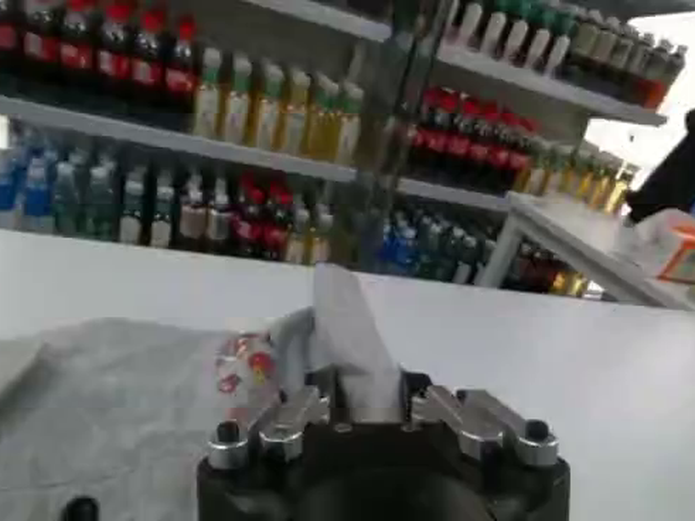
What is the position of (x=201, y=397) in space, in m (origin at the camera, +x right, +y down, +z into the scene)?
(-0.086, 0.081, 0.272)

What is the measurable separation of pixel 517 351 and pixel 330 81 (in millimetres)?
944

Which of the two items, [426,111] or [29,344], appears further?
[426,111]

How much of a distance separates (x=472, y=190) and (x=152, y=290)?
117.2 cm

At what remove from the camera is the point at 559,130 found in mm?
1813

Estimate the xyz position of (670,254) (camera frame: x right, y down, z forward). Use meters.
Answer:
(0.600, -0.012, 0.873)

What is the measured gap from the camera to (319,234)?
52.32 inches

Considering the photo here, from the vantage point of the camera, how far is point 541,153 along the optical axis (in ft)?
4.689

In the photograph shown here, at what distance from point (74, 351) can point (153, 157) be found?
1.158m

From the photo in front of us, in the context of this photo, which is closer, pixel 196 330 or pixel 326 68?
pixel 196 330

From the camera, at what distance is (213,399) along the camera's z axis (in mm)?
270

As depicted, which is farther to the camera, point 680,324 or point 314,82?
point 314,82

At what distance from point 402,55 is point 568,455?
0.978 meters

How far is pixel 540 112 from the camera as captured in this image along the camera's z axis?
1746 millimetres

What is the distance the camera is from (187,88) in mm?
1086

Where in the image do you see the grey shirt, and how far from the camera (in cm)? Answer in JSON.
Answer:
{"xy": [71, 397], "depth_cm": 25.7}

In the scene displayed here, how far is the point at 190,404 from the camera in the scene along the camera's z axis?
0.879ft

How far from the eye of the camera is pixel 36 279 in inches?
13.65
